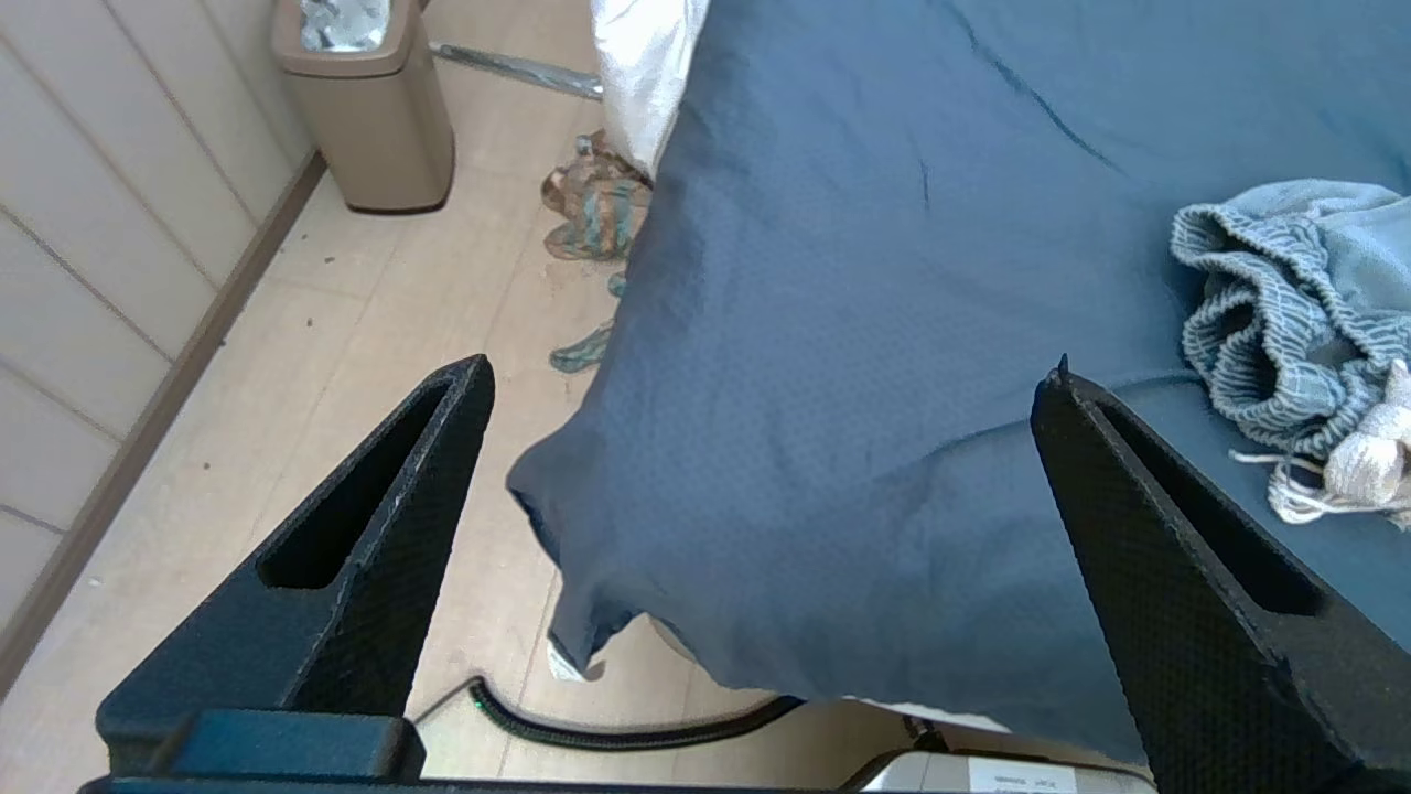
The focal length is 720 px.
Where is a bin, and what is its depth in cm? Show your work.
Pixel: (370, 109)
Endpoints: (305, 118), (438, 83)
Span in the image = √((438 - 305)² + (118 - 83)²) = 138 px
Actual span ≈ 19.9 cm
Depth = focal length · actual span / span in the image = 720 · 19.9 / 138 = 103.8 cm
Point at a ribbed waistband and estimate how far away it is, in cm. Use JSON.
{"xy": [1267, 298], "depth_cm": 39.4}
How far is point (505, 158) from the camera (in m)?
1.296
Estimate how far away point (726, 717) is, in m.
0.916
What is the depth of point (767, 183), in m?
0.458
